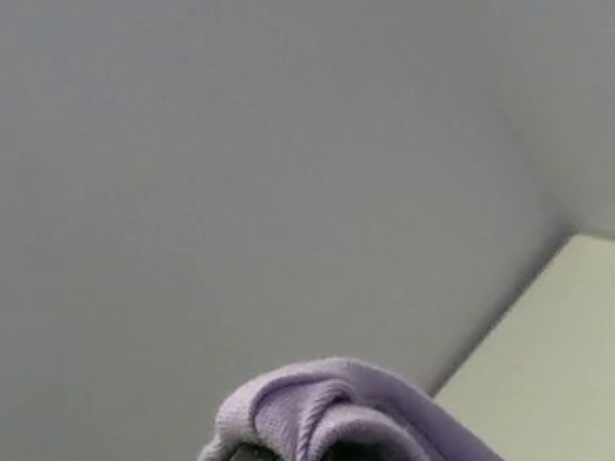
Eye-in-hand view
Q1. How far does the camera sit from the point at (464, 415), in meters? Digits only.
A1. 0.952

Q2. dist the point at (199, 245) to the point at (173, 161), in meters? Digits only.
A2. 0.088

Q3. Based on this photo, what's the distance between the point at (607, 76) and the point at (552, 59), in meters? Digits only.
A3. 0.067

